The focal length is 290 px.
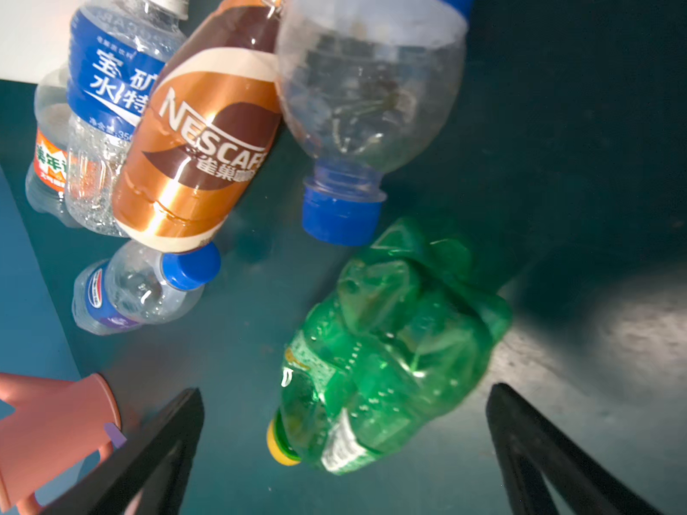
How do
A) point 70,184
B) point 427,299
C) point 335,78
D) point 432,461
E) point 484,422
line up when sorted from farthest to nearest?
point 70,184
point 432,461
point 484,422
point 427,299
point 335,78

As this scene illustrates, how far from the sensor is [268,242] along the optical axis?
7.36 inches

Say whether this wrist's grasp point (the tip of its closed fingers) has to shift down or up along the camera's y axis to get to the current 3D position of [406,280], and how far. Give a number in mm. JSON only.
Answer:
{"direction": "up", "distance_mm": 38}

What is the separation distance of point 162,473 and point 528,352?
5.27 inches

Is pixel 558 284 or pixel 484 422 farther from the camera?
pixel 484 422

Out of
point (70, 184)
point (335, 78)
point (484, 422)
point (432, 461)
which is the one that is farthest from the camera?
point (70, 184)

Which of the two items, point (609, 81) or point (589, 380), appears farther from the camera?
point (589, 380)

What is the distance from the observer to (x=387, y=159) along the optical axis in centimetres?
9.4

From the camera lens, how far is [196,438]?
0.322ft

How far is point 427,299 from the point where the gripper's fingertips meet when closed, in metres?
0.04

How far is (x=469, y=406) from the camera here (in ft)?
0.46

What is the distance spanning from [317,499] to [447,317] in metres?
0.19

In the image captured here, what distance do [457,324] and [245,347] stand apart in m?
0.17

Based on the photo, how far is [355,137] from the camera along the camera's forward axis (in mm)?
88

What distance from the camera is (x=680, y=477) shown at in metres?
0.11

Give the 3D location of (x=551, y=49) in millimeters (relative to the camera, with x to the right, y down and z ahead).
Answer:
(70, -66, 96)

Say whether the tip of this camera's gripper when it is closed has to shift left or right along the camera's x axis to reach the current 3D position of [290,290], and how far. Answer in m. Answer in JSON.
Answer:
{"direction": "left", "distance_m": 0.030}

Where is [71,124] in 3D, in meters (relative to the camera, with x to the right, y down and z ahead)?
(-0.162, -0.074, 0.163)

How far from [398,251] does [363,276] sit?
16mm

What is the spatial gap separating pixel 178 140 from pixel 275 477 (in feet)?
0.80

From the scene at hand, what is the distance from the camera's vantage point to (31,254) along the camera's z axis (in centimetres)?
50.2

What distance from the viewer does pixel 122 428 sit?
0.42 m

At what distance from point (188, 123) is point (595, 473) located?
6.28 inches

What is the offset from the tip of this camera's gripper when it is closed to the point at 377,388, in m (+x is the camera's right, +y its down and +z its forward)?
(0.016, 0.001, 0.014)

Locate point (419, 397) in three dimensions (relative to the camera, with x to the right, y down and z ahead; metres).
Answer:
(0.026, 0.044, 0.102)

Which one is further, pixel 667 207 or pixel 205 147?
pixel 205 147

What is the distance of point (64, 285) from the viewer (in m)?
0.45
